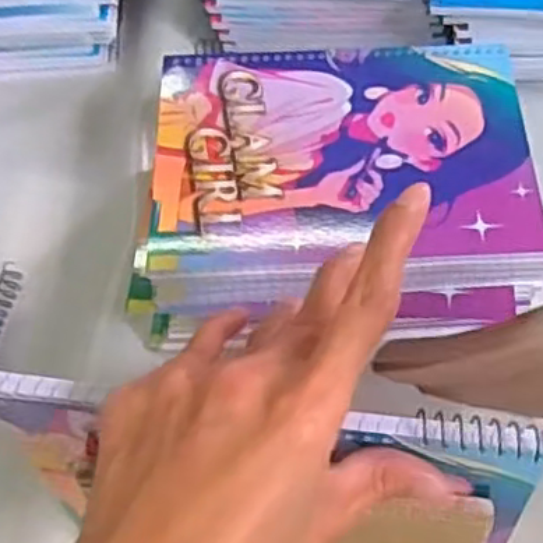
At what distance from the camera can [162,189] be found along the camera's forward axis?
44.0 centimetres

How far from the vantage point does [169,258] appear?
0.412 meters

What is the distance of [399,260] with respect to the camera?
26.5cm

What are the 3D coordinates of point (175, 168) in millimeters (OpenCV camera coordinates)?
(-49, -54, 447)

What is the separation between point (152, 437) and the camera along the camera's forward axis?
24.9 cm

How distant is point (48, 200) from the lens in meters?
0.554

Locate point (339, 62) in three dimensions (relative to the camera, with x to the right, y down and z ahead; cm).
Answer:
(4.0, -11.9, 48.0)

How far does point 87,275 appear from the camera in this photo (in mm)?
516

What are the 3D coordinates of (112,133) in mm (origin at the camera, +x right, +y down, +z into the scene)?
(-104, -92, 579)

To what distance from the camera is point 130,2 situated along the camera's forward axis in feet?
2.103

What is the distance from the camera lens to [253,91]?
475 millimetres

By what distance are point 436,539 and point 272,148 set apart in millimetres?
213

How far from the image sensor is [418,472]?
0.932 feet
